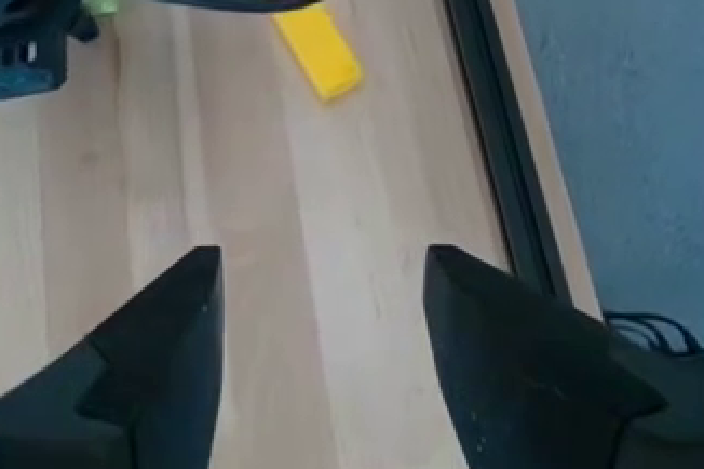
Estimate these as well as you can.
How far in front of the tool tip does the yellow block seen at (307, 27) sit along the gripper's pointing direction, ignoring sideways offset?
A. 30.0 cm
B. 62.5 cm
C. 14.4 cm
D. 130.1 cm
A

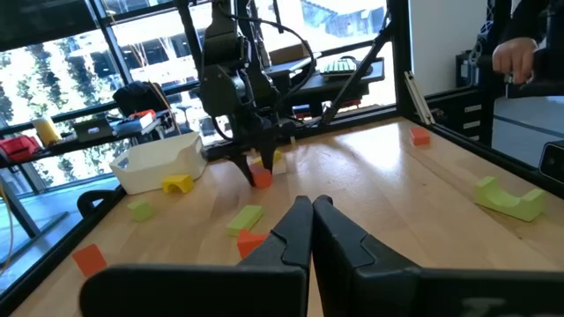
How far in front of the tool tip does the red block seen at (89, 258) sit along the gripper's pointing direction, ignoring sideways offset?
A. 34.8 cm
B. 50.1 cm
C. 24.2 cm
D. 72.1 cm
C

